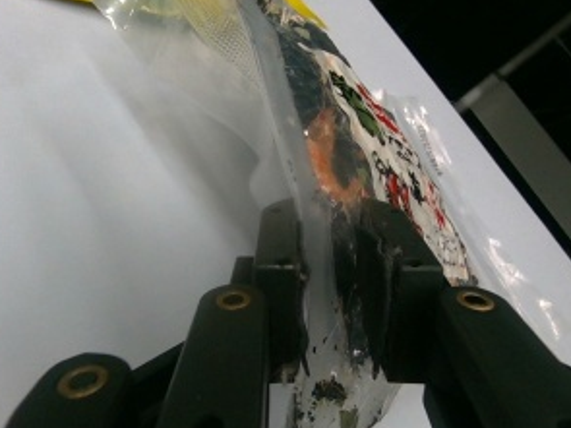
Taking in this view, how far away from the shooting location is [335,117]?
13.2 centimetres

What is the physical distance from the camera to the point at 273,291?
0.077 metres

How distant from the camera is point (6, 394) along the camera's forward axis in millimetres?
109

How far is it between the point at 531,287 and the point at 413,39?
195.1 cm

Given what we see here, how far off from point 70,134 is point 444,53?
6.824 ft

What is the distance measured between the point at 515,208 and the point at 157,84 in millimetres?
305

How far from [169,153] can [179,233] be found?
0.124ft

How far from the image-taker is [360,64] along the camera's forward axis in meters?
0.324

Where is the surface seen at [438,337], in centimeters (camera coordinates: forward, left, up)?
(7.5, -2.7, -2.2)

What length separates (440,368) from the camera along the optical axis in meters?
0.075

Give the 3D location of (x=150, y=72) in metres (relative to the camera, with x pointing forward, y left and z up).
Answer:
(0.195, 0.063, 0.066)

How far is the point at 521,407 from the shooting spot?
5.0 cm

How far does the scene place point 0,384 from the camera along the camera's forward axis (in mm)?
110

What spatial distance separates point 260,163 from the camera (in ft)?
0.678

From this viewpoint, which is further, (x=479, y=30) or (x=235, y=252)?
(x=479, y=30)

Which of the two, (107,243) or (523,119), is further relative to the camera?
(523,119)

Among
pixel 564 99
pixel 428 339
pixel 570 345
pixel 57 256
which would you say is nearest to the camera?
pixel 428 339

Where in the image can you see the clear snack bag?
[333, 179]
